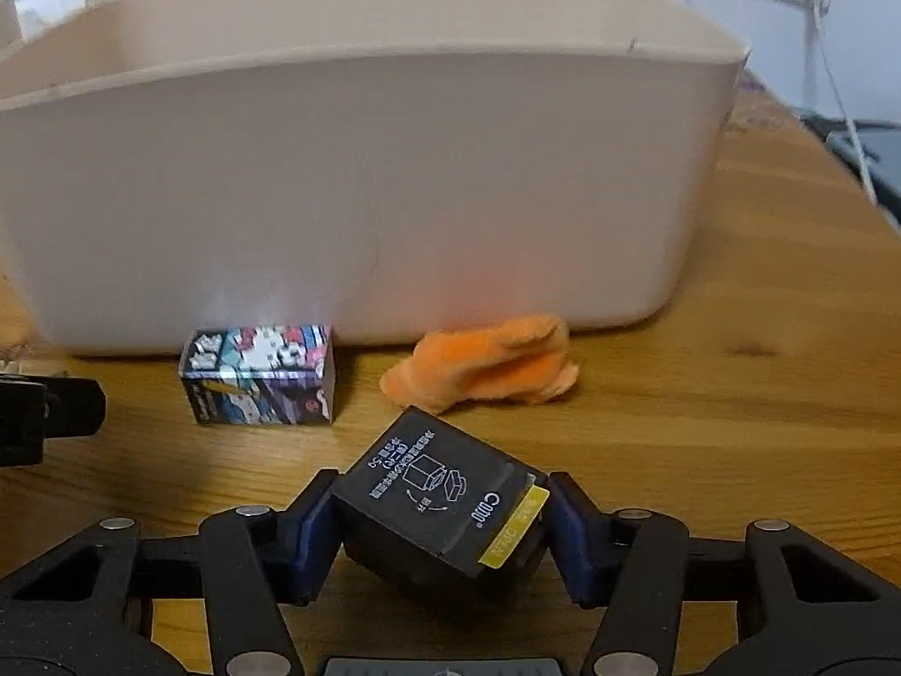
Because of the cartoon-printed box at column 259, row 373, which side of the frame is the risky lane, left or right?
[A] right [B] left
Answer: B
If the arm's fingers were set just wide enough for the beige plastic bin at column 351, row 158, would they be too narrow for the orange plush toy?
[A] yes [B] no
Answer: B
